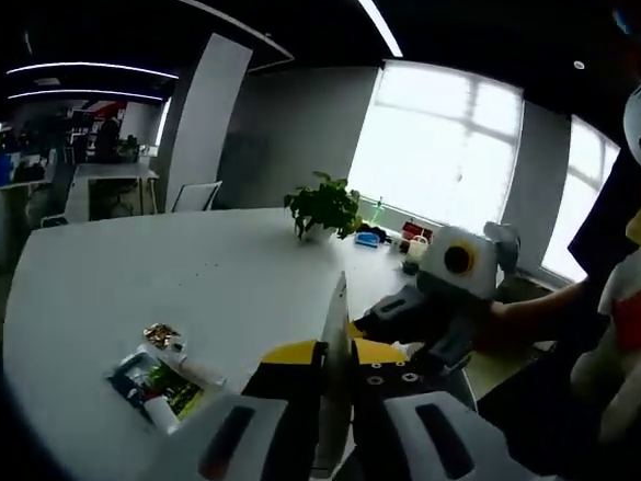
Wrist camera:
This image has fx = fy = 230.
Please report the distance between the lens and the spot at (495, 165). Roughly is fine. 1.7 meters.
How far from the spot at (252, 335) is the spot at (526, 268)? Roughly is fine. 2.5 meters.
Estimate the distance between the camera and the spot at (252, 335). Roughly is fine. 0.5 meters.
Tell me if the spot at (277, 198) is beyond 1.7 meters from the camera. Yes.
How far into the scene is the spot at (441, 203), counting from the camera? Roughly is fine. 2.1 meters.
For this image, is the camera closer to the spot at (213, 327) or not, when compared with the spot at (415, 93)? Yes.
